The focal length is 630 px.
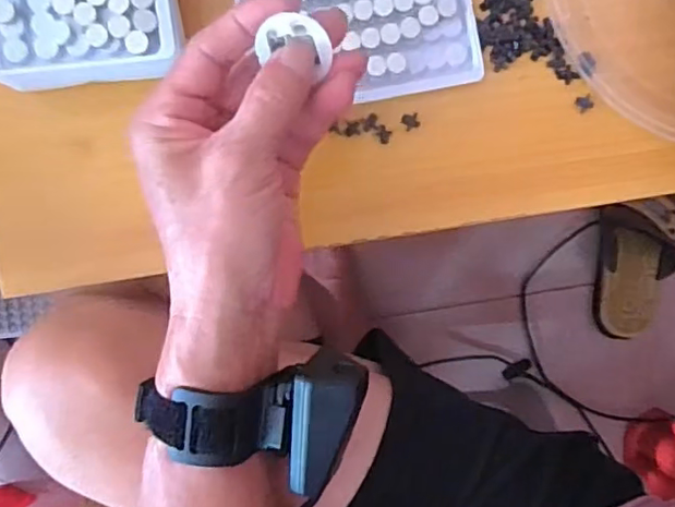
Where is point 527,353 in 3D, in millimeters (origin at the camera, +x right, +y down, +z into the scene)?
(261, 139, 832)

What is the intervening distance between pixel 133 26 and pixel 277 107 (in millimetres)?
111

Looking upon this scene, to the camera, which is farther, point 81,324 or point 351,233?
point 351,233

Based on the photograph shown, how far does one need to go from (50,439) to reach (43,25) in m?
0.206

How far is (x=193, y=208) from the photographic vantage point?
272 millimetres

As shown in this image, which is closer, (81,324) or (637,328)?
(81,324)

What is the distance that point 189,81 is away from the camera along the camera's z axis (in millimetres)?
286

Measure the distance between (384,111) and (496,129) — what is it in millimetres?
67

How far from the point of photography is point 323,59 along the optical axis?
294 millimetres

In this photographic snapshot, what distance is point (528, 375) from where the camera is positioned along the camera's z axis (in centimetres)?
81.8

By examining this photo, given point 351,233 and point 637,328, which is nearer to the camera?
point 351,233

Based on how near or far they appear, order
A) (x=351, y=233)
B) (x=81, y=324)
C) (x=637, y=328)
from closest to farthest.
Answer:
1. (x=81, y=324)
2. (x=351, y=233)
3. (x=637, y=328)

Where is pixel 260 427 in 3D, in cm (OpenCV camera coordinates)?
(-3.5, 8.3, 29.3)

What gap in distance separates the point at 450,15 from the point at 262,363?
220mm

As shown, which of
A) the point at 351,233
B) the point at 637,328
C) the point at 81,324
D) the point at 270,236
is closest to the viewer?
the point at 270,236

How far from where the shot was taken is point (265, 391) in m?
0.292

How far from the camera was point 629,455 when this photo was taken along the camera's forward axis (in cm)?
80.1

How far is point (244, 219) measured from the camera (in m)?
0.271

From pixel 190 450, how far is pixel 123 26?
211 millimetres

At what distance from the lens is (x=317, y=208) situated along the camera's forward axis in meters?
0.363

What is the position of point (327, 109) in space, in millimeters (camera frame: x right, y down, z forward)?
(-3, -62, 293)

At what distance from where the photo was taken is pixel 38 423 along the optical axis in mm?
318

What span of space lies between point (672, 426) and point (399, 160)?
63.5cm
